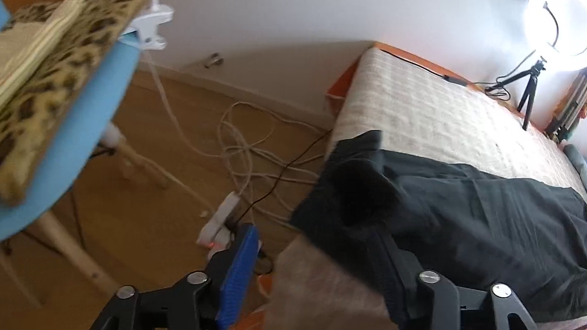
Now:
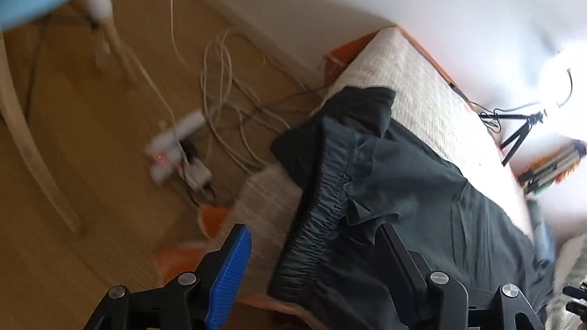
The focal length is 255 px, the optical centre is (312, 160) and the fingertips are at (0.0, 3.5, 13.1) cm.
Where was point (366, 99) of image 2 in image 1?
[357, 150]
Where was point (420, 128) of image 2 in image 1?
[421, 145]
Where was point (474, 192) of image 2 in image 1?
[490, 183]
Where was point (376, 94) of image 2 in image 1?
[364, 142]
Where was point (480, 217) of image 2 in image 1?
[505, 202]
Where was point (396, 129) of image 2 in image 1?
[395, 160]
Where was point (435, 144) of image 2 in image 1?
[441, 153]
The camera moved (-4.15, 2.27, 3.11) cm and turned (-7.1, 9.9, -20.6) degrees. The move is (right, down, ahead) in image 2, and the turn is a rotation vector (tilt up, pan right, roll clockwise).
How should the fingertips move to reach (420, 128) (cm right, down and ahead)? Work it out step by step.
Same point in image 1: (421, 145)
Lens distortion: small
Corrected for the turn = (421, 145) rotated by (7.1, -9.9, 20.6) degrees = (377, 145)
Parallax in x = 377 − 420 = -43 px
Pixels from centre = 377 − 312 = 65 px
Depth = (focal length × move right − pixels from centre × move ahead) / parallax = (255 × (-4.15) − 65 × 3.11) / (-43) = (-1058.25 − 202.15) / (-43) = -1260.4 / (-43) = 29.3 cm
Right of the camera ≈ 13.2 cm
Down from the camera ≈ -3.9 cm
Offset = (right, down, depth) − fingertips = (13.2, -3.9, 29.3) − (0.0, 3.5, 13.1) = (13.2, -7.4, 16.2) cm
If I closed now, would that point be between the fingertips? no
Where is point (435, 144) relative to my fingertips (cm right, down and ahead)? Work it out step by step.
Same point in image 1: (441, 153)
Lens distortion: large, but it has little effect on this depth
Corrected for the turn = (441, 153) rotated by (7.1, -9.9, 20.6) degrees = (391, 159)
Parallax in x = 391 − 435 = -44 px
Pixels from centre = 391 − 312 = 79 px
Depth = (focal length × move right − pixels from centre × move ahead) / parallax = (255 × (-4.15) − 79 × 3.11) / (-44) = (-1058.25 − 245.69) / (-44) = -1303.94 / (-44) = 29.6 cm
Right of the camera ≈ 15.6 cm
Down from the camera ≈ -2.0 cm
Offset = (right, down, depth) − fingertips = (15.6, -2.0, 29.6) − (0.0, 3.5, 13.1) = (15.6, -5.5, 16.5) cm
If I closed now, would that point be between the fingertips? no
